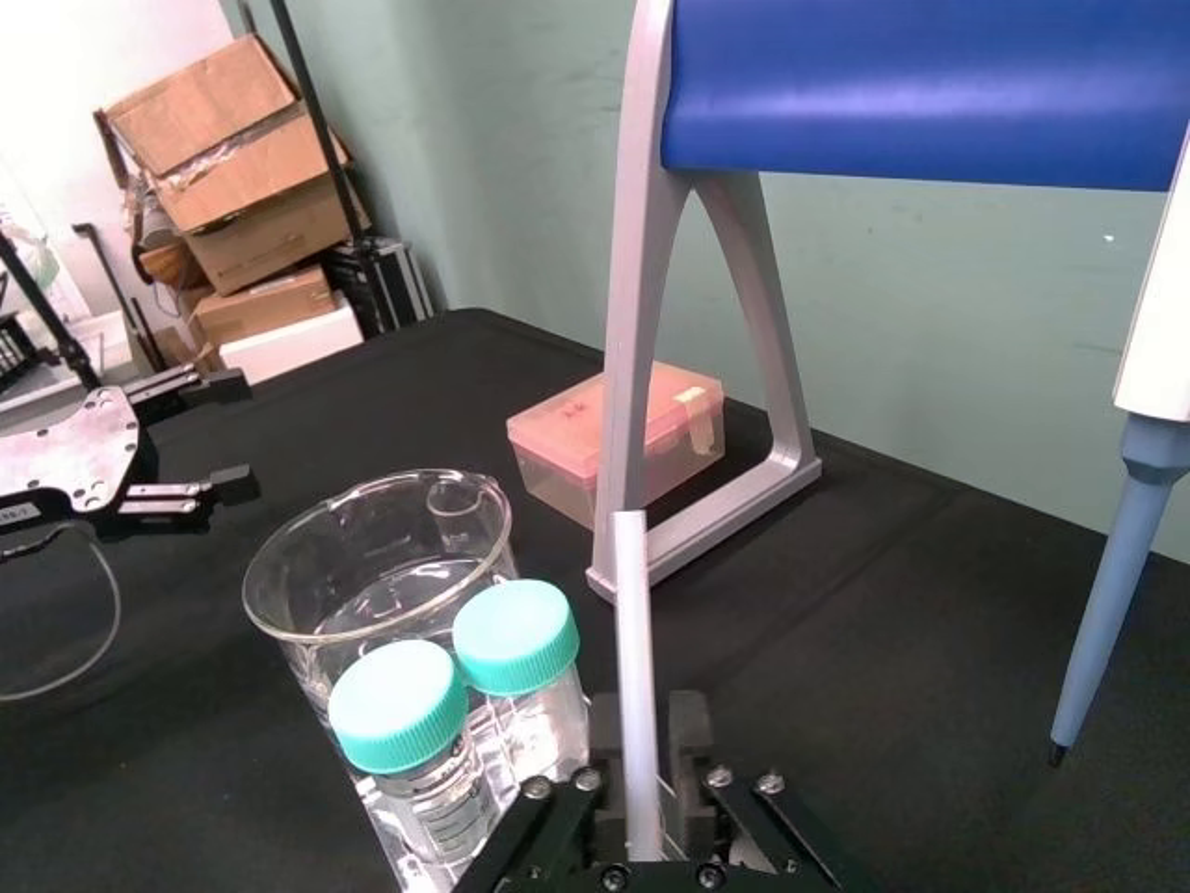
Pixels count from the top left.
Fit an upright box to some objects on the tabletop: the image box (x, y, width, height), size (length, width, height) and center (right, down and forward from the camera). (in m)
bottle with teal cap: [452, 579, 136, 202]; [0.033, 0.030, 0.124]; [-0.012, 0.102, 0.233] m

